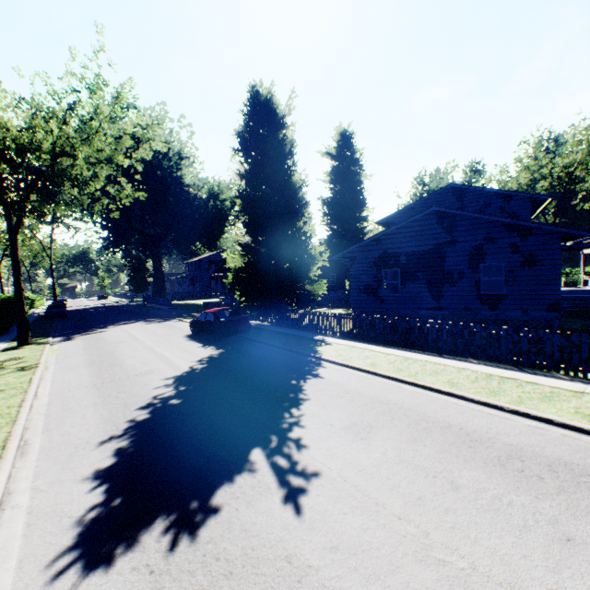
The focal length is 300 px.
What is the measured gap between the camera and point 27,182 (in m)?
15.4

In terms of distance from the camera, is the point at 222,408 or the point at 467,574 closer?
the point at 467,574

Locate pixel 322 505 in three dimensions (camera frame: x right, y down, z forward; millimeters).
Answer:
(388, 3007, 4211)

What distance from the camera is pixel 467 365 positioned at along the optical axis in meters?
9.70

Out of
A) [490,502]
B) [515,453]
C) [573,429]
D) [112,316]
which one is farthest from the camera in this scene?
[112,316]

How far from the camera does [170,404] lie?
26.4 ft

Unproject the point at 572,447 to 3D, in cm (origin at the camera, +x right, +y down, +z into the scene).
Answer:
(494, 272, 527)

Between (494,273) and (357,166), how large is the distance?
93.4ft

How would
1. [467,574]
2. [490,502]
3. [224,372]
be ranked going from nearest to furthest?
[467,574] < [490,502] < [224,372]

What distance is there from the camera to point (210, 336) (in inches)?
696

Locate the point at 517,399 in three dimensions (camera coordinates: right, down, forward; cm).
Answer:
(529, 249, 702)

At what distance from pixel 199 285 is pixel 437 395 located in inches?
2464

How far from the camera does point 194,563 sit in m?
3.45

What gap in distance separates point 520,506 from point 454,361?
6621 millimetres

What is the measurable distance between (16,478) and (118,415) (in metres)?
2.38

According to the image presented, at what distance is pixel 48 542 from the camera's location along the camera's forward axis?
3.86m

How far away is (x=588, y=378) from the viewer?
8.07 meters

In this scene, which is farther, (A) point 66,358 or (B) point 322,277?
(B) point 322,277

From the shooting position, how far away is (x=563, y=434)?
18.6ft

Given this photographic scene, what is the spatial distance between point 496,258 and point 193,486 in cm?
1614

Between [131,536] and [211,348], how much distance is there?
11.0 m

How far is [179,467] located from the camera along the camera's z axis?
17.2 ft

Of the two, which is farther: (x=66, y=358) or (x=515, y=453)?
(x=66, y=358)
